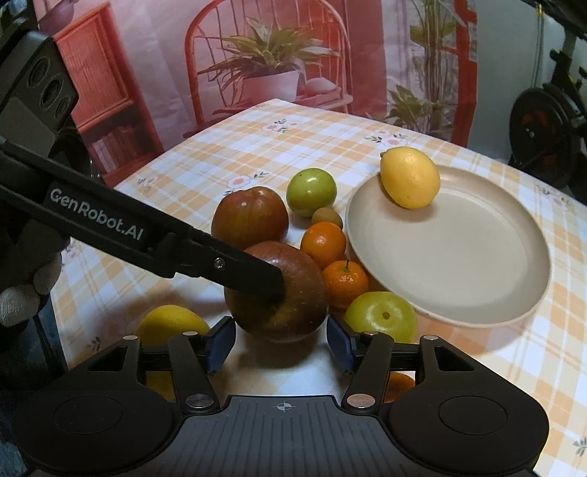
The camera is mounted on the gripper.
**Question:** Need depth of the spot at pixel column 101, row 225 from the camera.
**Answer:** ~71 millimeters

**Question:** Judge whether the spot at pixel column 316, row 365 lies more than 100 millimeters away from the camera.
**Answer:** Yes

**Question:** Give me the depth of the spot at pixel column 287, row 247.
**Answer:** ~159 millimeters

